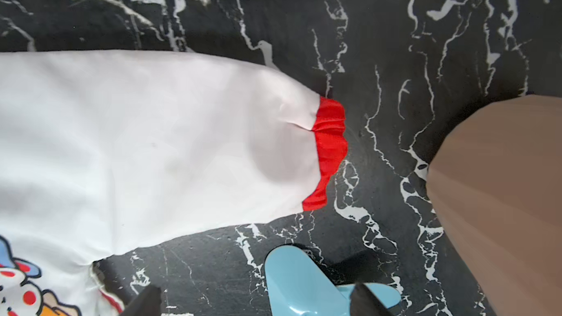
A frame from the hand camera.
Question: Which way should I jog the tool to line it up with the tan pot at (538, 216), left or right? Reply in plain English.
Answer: For the tan pot at (538, 216), it's right.

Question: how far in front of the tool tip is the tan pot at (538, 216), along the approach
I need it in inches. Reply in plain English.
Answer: It's 1.6 inches.

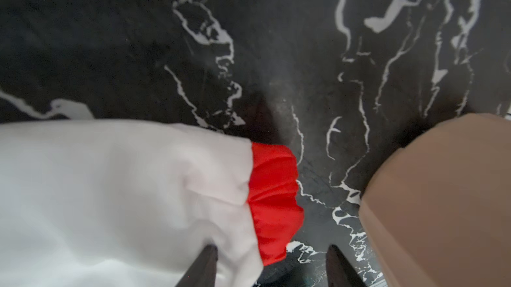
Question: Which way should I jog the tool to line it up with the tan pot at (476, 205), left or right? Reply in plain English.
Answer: For the tan pot at (476, 205), it's right.

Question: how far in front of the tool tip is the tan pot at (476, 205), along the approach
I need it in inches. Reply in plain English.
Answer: It's 0.4 inches.

